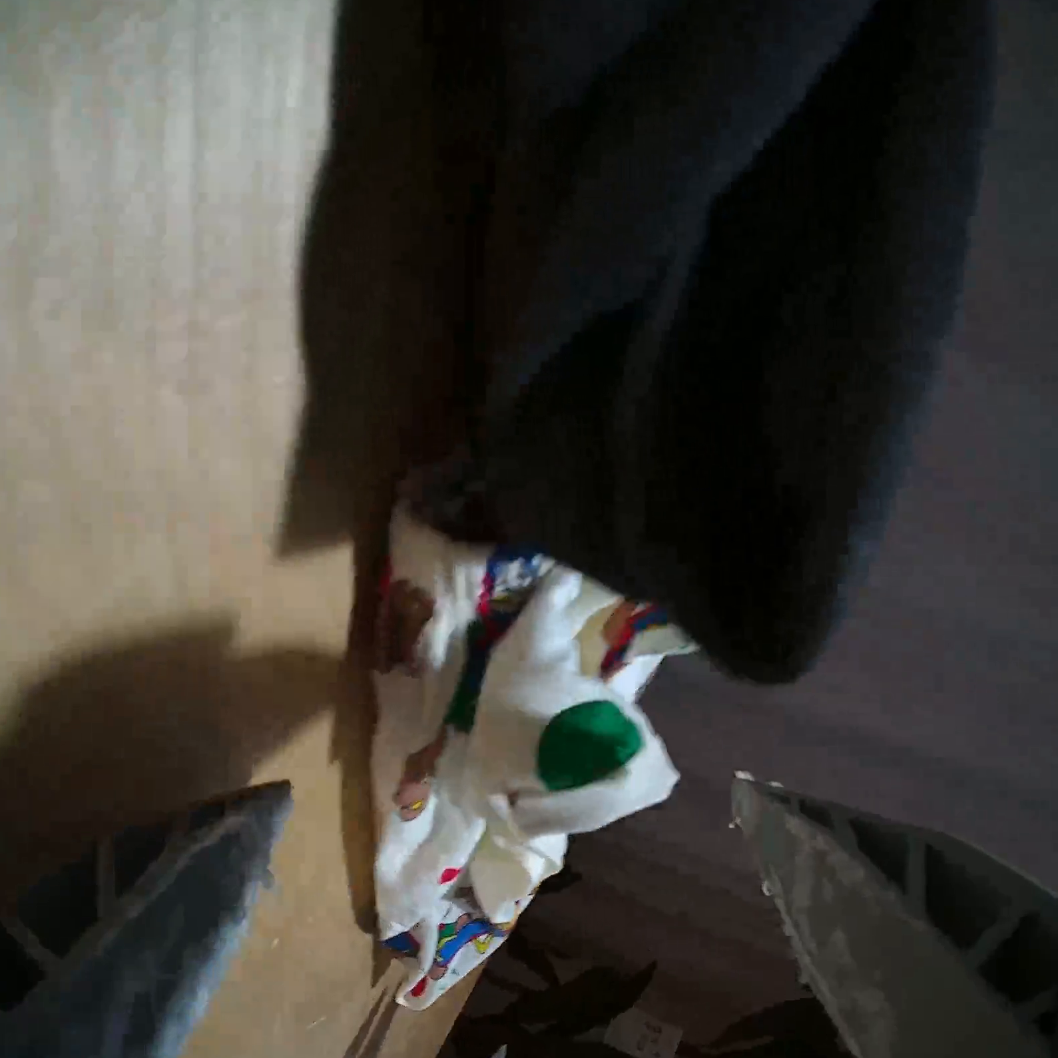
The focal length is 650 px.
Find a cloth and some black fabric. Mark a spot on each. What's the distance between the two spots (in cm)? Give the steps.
Cloth: pixel (513, 735), depth ≈ 13.1 cm
Black fabric: pixel (726, 189), depth ≈ 7.3 cm
Offset in the image plane ≈ 8.1 cm
Depth offset = 13.1 − 7.3 = 5.8 cm
Straight-line distance = √(offset in the image plane² + depth offset²) = √(8.1² + 5.8²) = 10.0 cm
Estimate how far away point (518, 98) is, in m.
0.073
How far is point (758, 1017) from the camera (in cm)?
109.0
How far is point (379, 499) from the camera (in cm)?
13.5
